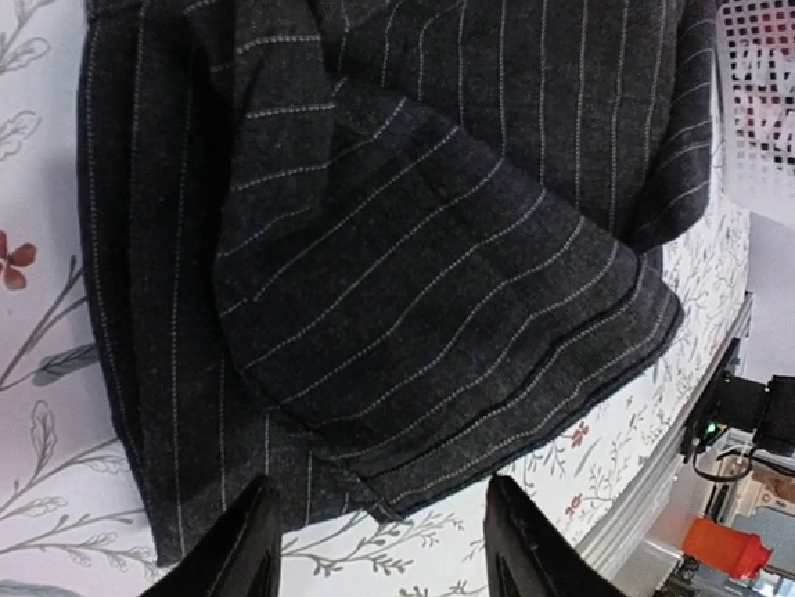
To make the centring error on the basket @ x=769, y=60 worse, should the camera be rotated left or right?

left

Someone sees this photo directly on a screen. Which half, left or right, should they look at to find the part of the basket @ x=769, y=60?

right

